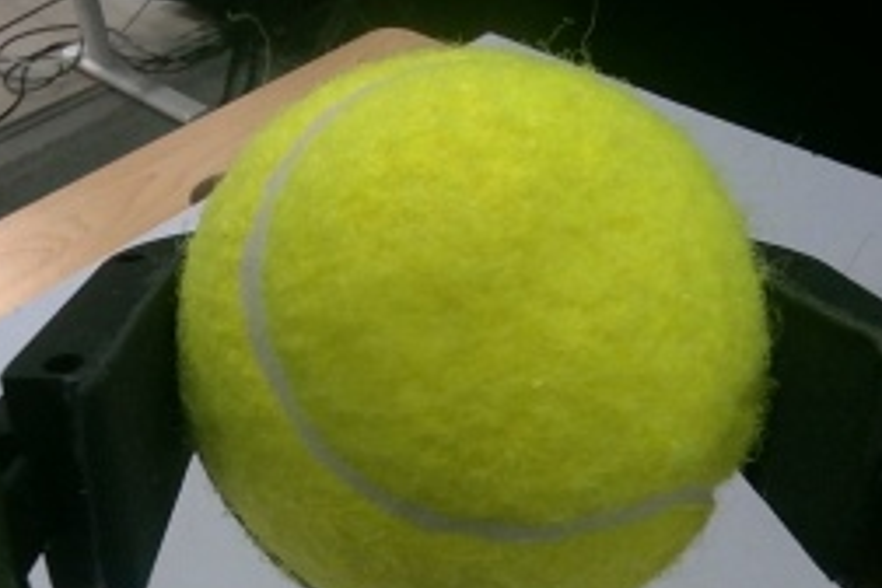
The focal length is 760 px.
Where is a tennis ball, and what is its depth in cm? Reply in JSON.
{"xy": [474, 313], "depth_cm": 7.7}
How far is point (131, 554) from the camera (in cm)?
8.3
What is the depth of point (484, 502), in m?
0.078
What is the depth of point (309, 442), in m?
0.081
